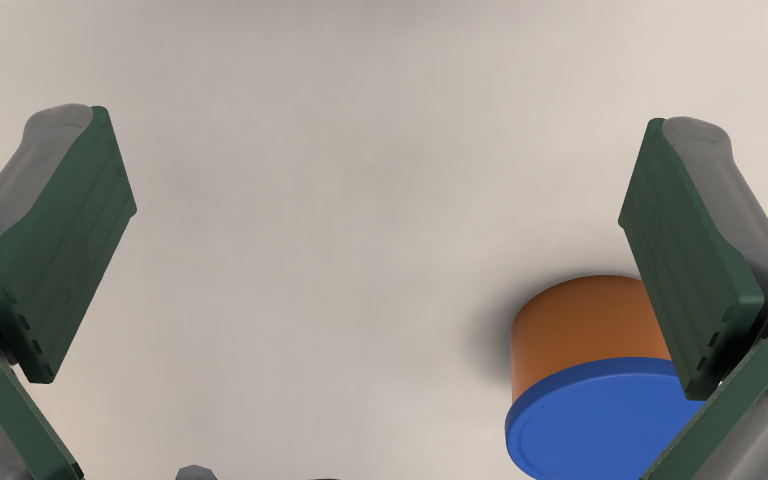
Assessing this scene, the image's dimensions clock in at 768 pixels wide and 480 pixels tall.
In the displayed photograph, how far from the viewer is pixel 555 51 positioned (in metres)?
0.265

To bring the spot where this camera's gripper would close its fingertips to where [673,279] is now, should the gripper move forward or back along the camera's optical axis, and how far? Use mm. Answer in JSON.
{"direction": "back", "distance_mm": 20}

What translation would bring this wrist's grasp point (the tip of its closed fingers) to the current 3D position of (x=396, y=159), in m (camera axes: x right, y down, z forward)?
(0.007, -0.019, 0.165)

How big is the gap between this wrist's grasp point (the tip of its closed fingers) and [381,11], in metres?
0.138

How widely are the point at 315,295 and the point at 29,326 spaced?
0.850ft

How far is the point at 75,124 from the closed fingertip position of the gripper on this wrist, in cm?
5.3

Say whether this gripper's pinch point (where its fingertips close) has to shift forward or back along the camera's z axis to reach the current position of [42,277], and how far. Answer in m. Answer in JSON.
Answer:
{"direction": "back", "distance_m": 0.029}

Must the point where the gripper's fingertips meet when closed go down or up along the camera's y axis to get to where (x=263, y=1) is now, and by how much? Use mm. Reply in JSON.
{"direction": "up", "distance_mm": 71}

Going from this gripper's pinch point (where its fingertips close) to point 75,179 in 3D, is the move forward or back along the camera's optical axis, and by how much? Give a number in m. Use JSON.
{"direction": "back", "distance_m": 0.020}

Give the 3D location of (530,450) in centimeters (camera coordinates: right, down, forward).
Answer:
(6.9, 10.0, 33.6)

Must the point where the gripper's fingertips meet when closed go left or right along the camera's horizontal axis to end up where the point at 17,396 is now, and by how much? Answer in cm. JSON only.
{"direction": "left", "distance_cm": 4.1}

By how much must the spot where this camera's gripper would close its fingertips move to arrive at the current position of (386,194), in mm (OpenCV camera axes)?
(2, -5, 179)

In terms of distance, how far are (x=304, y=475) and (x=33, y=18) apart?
339 millimetres

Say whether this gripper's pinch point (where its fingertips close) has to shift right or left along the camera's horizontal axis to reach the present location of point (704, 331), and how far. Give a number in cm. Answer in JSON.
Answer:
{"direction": "right", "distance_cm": 4.8}

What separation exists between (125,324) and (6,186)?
11.35 inches

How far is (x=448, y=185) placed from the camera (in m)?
0.310

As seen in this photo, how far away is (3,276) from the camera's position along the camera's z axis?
0.318 feet

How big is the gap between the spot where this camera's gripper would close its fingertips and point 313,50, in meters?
0.146

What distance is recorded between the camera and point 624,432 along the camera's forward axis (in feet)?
1.062

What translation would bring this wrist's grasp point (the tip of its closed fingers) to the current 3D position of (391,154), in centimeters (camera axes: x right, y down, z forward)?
(0.4, -2.1, 16.4)
